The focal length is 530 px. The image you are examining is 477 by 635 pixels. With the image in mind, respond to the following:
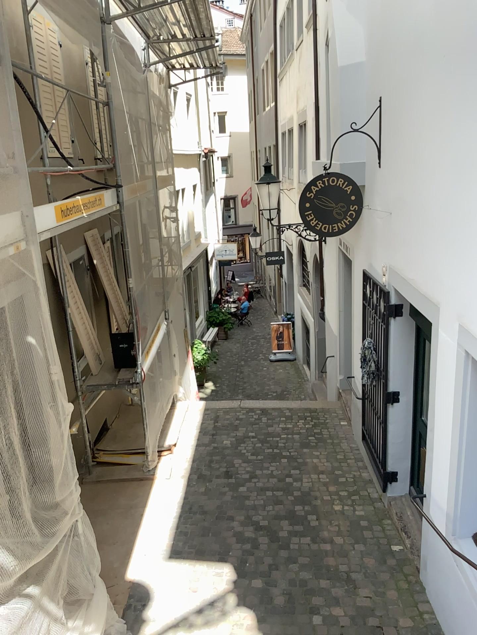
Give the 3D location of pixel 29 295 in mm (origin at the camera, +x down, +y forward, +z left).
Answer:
(-108, 2801, 1107)

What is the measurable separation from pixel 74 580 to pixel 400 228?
341 cm

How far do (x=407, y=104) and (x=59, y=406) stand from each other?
122 inches

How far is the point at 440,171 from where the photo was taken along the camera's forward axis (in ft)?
10.5

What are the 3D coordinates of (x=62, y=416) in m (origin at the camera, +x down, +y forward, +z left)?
(0.59, 3.07, 1.03)

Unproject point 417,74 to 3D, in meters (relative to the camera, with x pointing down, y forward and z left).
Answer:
(-1.60, 3.52, -1.18)

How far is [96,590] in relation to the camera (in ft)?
11.9

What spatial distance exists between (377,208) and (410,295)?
95cm

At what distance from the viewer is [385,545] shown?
15.3 feet

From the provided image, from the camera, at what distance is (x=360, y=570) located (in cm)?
433

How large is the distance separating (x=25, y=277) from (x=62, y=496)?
1.32 meters

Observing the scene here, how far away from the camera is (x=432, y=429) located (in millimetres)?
3502

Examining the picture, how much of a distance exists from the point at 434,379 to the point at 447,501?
2.53ft

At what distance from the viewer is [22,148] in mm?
2779

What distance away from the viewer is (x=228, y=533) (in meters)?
4.94

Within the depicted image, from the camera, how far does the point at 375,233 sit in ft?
16.0

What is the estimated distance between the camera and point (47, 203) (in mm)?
3529

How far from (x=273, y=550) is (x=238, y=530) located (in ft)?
1.48
